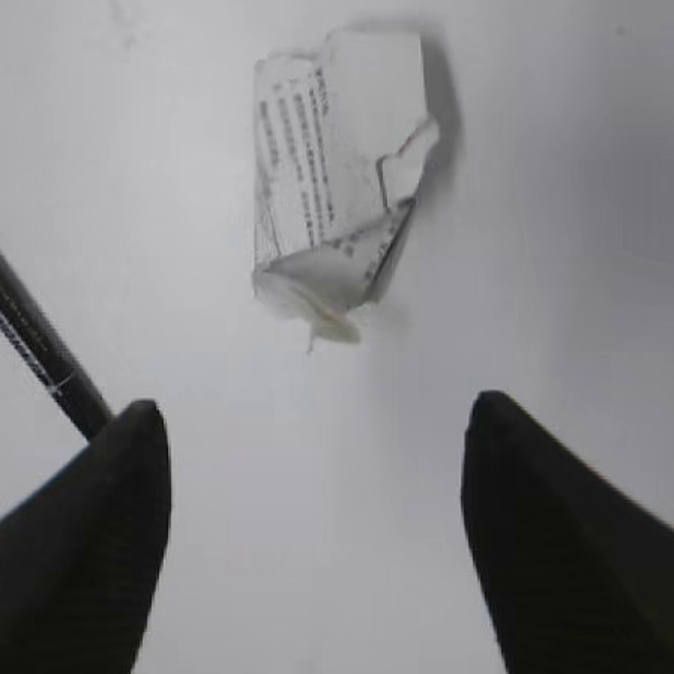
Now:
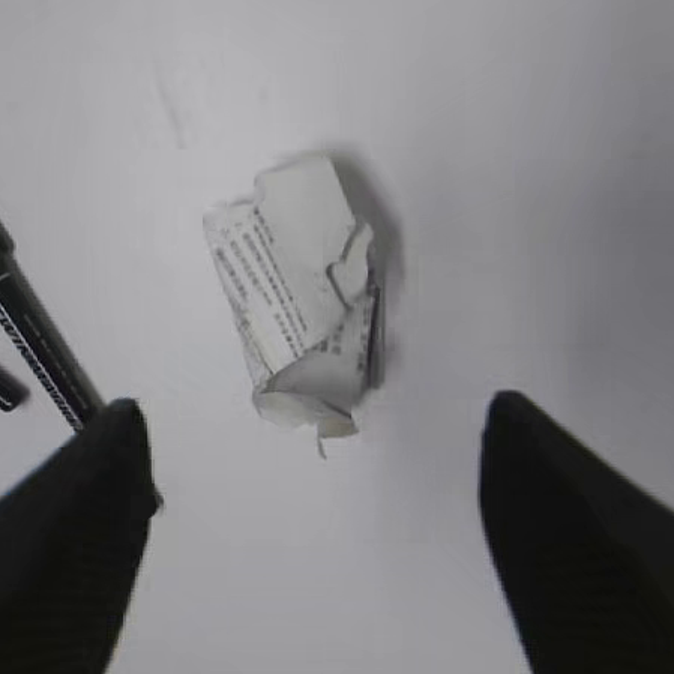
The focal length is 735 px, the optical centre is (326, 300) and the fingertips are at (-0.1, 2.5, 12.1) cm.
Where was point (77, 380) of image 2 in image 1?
[27, 312]
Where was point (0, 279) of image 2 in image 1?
out of view
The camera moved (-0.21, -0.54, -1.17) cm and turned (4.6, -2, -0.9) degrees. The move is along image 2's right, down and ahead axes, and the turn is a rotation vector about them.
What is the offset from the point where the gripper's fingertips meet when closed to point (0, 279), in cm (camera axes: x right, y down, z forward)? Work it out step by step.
Same point in image 1: out of view, so can't triangulate
Estimated depth ≈ 22.4 cm
Right of the camera = (x - centre x) * depth / focal length = (0 - 326) * 22.4 / 735 = -9.9 cm
Down from the camera = (y - centre y) * depth / focal length = (279 - 300) * 22.4 / 735 = -0.6 cm
From the fingertips = (right, down, depth) - fingertips = (-9.9, -0.6, 22.4) - (-0.1, 2.5, 12.1) = (-9.8, -3.1, 10.3) cm
Between the fingers? no
